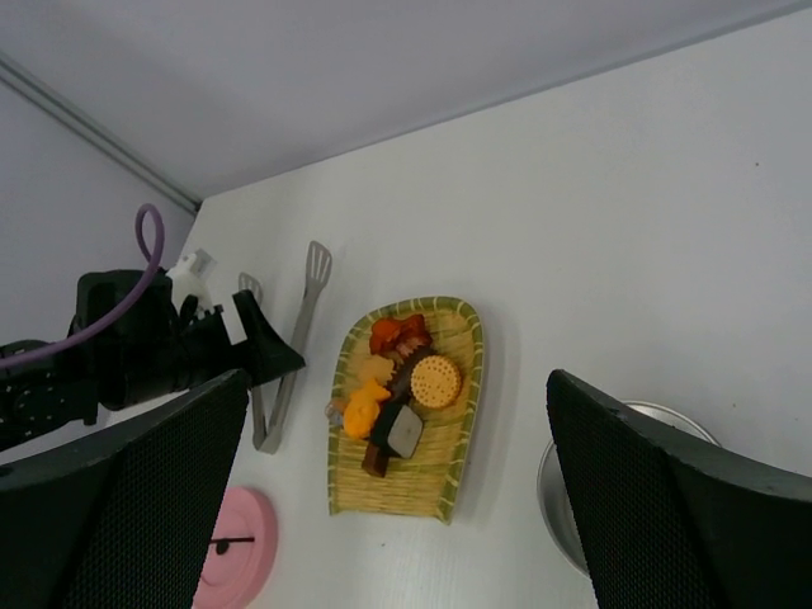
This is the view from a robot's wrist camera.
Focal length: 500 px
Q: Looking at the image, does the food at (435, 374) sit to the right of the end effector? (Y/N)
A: Y
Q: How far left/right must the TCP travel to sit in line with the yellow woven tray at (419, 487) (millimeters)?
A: 16mm right
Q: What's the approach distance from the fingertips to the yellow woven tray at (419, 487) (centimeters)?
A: ~7.5cm
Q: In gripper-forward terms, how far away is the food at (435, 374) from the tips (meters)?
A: ~0.167m
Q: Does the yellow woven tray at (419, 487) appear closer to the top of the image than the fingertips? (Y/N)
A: N
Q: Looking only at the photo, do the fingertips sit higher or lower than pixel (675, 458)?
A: higher
